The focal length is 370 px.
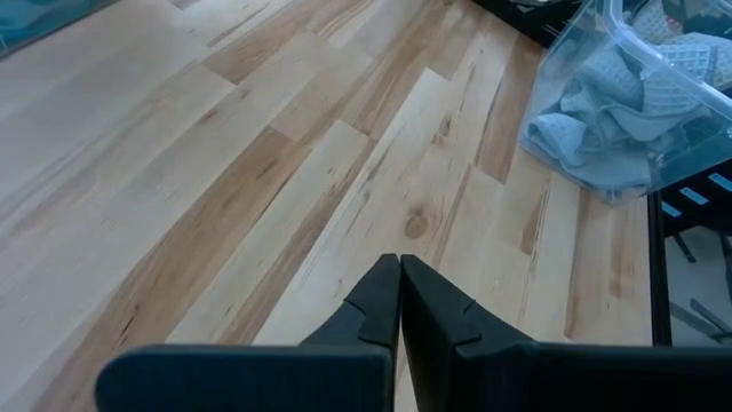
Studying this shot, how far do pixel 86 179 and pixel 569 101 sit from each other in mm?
424

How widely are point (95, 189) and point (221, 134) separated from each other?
9.5 centimetres

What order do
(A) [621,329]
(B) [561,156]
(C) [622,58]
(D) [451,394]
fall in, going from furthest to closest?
1. (B) [561,156]
2. (A) [621,329]
3. (C) [622,58]
4. (D) [451,394]

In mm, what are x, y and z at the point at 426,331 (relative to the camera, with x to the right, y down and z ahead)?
(11, 24, 74)

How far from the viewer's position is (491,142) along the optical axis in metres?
0.405

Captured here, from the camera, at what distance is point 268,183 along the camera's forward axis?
29.1 centimetres

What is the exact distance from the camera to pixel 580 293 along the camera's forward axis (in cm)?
34.4

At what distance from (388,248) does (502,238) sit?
0.388ft

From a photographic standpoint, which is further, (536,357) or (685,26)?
(685,26)

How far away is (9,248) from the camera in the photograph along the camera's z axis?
21.5cm

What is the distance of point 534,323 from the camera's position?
31.1 cm

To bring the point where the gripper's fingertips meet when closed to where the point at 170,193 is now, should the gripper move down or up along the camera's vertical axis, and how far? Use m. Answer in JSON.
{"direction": "up", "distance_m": 0.030}

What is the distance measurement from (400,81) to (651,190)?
0.946ft

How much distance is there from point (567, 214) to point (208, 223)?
34.9cm

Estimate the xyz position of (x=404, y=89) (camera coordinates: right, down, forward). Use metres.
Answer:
(0.038, -0.129, 0.399)

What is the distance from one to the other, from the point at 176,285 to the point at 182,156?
0.100 meters

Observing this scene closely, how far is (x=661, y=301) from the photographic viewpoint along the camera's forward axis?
37.2cm

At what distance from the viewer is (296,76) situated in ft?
1.166

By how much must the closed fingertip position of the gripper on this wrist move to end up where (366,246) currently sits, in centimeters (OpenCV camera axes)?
(-1.2, 1.0, 18.4)

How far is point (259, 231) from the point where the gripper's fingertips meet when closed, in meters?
0.184

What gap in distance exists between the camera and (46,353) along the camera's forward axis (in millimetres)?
198

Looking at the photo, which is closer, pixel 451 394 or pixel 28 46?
pixel 451 394

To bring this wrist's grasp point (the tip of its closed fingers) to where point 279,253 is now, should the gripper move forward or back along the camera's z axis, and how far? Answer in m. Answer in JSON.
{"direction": "forward", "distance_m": 0.157}

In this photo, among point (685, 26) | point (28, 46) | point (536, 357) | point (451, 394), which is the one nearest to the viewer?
point (536, 357)

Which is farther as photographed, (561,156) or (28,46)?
(561,156)

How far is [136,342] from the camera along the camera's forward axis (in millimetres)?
213

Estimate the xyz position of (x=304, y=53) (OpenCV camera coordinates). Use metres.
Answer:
(-0.065, -0.158, 0.374)
